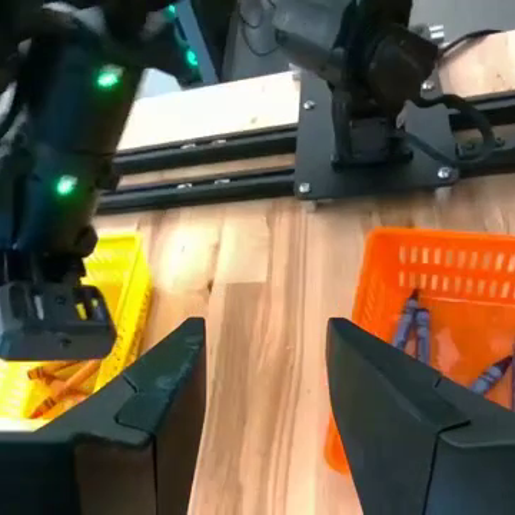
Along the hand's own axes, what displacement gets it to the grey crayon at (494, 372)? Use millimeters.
Right by 150 mm, down by 104 mm, forward by 143 mm.
